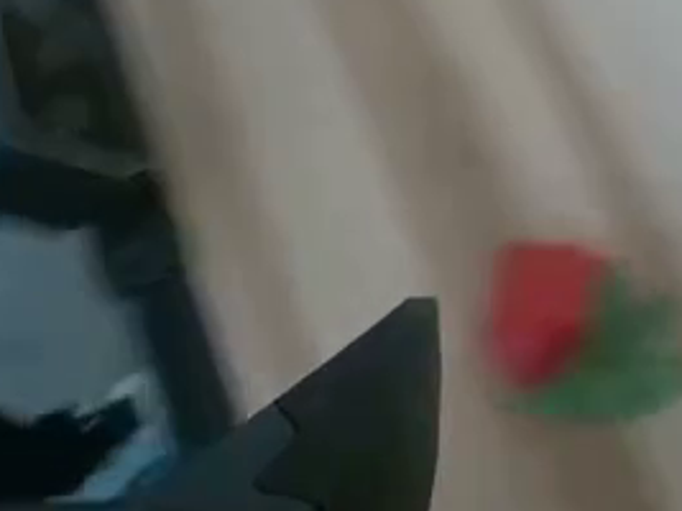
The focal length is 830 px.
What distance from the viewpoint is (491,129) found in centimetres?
19.3

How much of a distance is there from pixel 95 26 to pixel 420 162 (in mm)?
111

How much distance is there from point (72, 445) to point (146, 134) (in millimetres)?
81

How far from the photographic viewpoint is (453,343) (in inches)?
7.41

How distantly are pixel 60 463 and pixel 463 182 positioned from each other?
0.125 metres

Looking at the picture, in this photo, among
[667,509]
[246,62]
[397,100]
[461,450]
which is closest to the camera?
[667,509]

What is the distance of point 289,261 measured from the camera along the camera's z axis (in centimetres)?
20.9

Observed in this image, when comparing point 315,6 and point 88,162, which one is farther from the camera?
point 315,6

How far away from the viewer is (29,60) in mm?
199

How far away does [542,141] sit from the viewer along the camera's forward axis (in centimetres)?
18.7

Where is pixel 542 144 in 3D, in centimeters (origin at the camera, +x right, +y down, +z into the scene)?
(4.7, -2.6, 18.6)

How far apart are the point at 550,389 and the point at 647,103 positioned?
69 millimetres

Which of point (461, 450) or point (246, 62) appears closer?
point (461, 450)

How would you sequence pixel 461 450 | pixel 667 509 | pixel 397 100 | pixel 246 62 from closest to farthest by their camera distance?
pixel 667 509
pixel 461 450
pixel 397 100
pixel 246 62

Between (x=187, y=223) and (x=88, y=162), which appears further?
(x=187, y=223)

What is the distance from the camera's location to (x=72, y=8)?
0.255 m

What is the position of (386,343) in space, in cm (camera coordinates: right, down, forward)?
(0.5, 0.9, 9.1)

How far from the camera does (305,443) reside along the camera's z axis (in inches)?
2.74

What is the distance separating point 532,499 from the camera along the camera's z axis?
0.175 m

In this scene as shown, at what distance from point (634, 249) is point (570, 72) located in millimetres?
45

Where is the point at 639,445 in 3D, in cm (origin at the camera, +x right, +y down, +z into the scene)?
(6.2, 4.0, 16.7)

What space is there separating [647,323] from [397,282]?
58mm

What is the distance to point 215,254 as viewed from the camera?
0.716 ft
